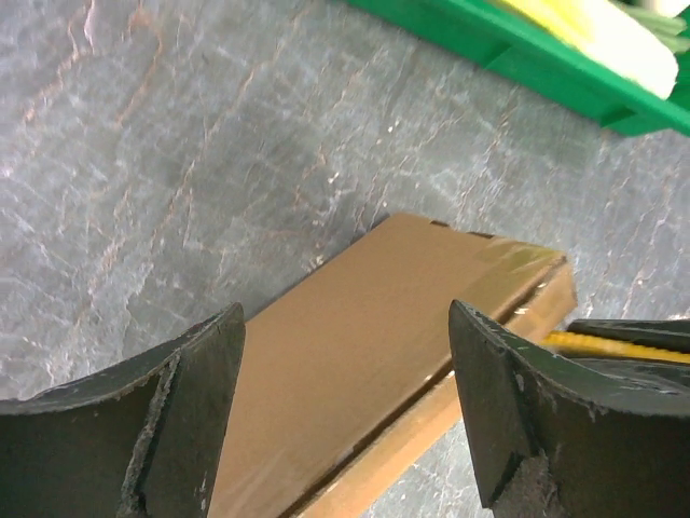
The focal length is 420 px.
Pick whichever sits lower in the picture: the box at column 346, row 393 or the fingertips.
the box at column 346, row 393
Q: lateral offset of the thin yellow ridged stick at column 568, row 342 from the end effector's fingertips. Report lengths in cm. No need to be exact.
10 centimeters right
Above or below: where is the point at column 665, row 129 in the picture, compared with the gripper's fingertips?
above
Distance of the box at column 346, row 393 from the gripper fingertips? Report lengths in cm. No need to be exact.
approximately 5 centimeters
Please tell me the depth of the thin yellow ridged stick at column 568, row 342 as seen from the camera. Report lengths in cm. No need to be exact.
approximately 19 centimeters
